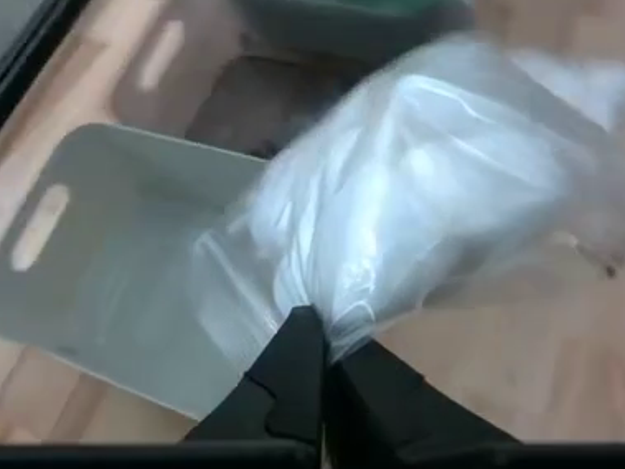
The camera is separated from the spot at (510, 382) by 30.7 cm.
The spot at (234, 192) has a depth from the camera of 32.8 cm.
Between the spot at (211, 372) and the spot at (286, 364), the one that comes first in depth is the spot at (286, 364).
